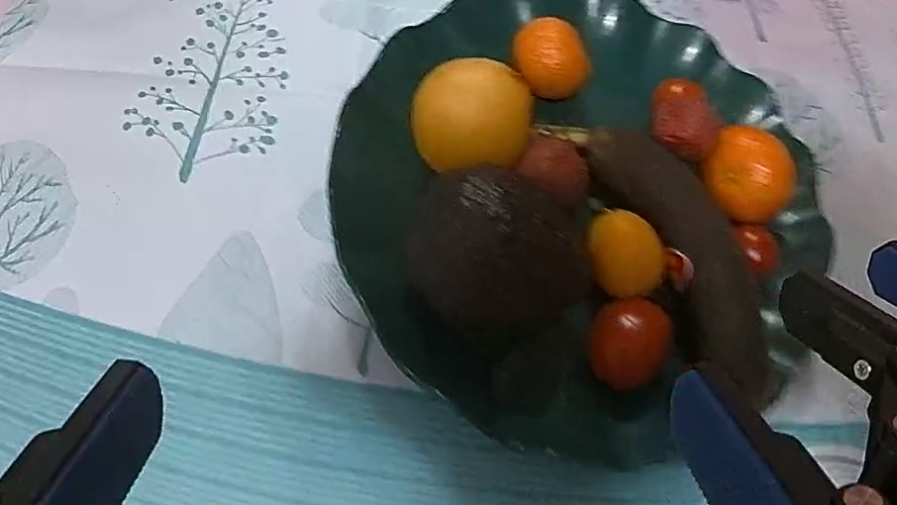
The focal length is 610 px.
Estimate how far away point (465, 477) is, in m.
0.215
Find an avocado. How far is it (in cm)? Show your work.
Location: (498, 258)
Edges: (408, 264), (576, 236)
Apparent span = √((576 - 408)² + (264 - 236)²) = 170 px
Actual span ≈ 6.1 cm
Distance from the camera = focal length · actual span / apparent span = 610 · 6.1 / 170 = 21.9 cm
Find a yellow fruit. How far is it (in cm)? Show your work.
Location: (470, 107)
Edges: (411, 114), (532, 114)
Apparent span = 532 - 411 = 121 px
Actual span ≈ 5.0 cm
Distance from the camera = focal length · actual span / apparent span = 610 · 5.0 / 121 = 25.2 cm
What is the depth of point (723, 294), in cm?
21.4
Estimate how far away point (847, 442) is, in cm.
22.0
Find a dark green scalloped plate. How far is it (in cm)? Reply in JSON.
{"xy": [636, 49], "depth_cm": 30.4}
